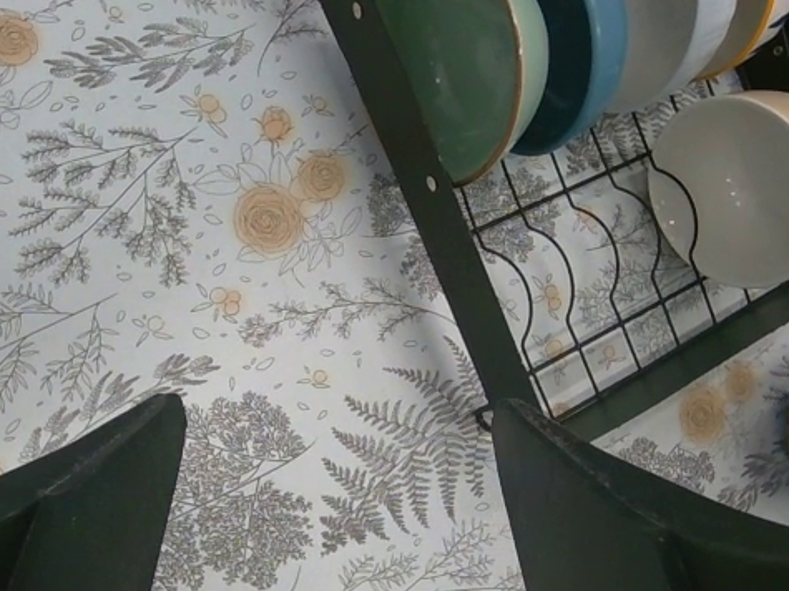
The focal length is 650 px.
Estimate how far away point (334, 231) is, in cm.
37.7
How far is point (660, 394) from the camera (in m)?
0.366
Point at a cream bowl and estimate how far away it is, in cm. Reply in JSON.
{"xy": [766, 165], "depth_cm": 35.5}
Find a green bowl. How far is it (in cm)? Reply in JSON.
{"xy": [460, 12], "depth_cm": 30.6}
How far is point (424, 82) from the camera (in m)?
0.338
